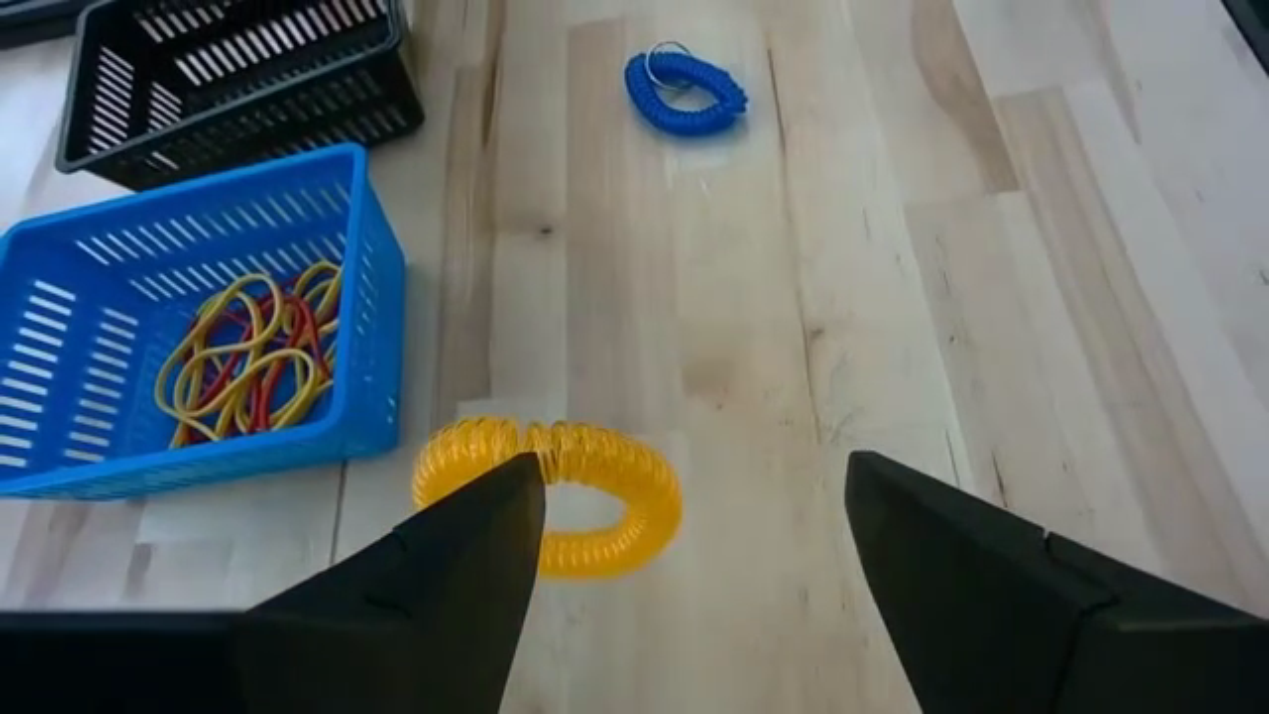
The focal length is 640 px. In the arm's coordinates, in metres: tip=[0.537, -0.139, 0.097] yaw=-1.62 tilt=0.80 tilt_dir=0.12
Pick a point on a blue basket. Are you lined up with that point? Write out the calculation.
Blue basket: pixel (119, 298)
Going straight down, the gripper lands at: (731, 563)
Offset right in the picture ≈ -0.255 m
Offset up in the picture ≈ 0.113 m
Picture right, in the arm's axes = (cos(yaw), sin(yaw)) = (cos(-1.62), sin(-1.62)) = (-0.049, -0.999)
Picture up, in the arm's axes = (-sin(yaw), cos(yaw)) = (0.999, -0.049)
Move = offset right * picture right + offset up * picture up = -0.255 * (-0.049, -0.999) + 0.113 * (0.999, -0.049) = (0.125, 0.249) m
Goal = tip + move = (0.537, -0.139) + (0.125, 0.249) = (0.662, 0.110) m
Distance to move = sqrt(0.125^2 + 0.249^2) = 0.279 m
Lined up (within 0.02 m)? 0.279 >= 0.02, so no
